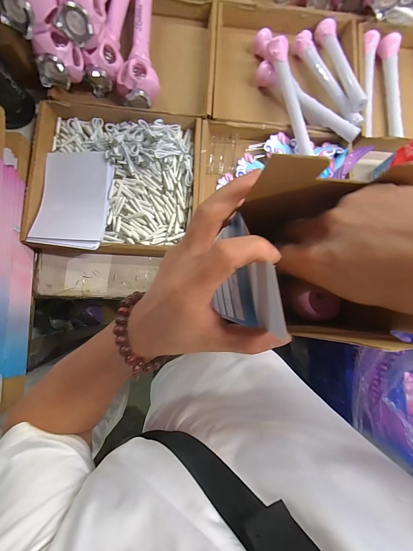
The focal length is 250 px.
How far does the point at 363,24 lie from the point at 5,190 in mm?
1022

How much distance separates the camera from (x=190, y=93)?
0.685m

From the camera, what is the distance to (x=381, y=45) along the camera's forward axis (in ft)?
2.349

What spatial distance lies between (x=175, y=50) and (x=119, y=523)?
0.943 m

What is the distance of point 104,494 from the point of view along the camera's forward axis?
0.577 feet

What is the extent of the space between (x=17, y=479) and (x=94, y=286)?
1.415ft

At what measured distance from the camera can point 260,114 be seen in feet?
2.277

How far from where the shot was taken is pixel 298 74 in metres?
0.727

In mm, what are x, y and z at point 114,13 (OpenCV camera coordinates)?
(-227, -648, 618)

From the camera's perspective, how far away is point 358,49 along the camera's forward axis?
67.8 centimetres

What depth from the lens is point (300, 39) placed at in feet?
2.249

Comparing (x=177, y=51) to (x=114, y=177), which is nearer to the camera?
(x=114, y=177)

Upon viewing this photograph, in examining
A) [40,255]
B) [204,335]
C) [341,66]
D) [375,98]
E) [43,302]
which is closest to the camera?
[204,335]

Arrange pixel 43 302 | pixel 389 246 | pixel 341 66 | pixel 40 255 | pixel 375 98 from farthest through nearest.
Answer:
1. pixel 43 302
2. pixel 375 98
3. pixel 341 66
4. pixel 40 255
5. pixel 389 246

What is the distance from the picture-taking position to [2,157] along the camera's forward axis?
497mm

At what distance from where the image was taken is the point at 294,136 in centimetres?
63.5

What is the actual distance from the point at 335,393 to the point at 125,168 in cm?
97.3

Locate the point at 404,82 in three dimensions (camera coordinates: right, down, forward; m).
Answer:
(0.624, -0.609, 0.788)

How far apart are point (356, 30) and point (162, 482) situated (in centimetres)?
107.1

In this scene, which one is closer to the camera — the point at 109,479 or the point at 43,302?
the point at 109,479

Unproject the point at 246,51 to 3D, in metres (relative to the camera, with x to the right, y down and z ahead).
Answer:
(0.119, -0.659, 0.735)

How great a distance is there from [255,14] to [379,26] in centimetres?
34.8
